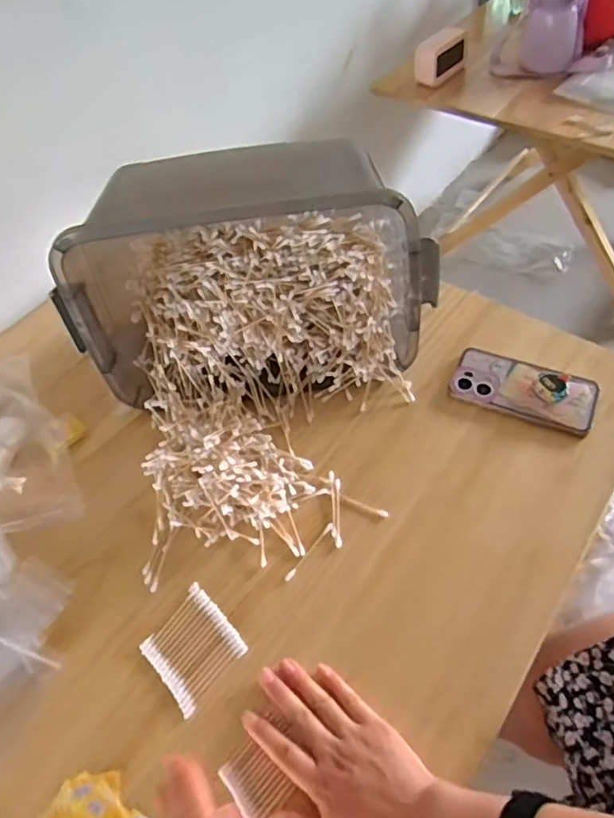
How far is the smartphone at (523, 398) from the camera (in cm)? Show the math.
Opposite edges: (454, 371), (594, 411)
True size across the line of sight ≈ 17.2 cm
Size in pixels = √((594 - 454)² + (411 - 371)²) = 146 px
Focal length ≈ 600 px
Depth = focal length · true size / size in pixels = 600 · 17.2 / 146 = 70.7 cm
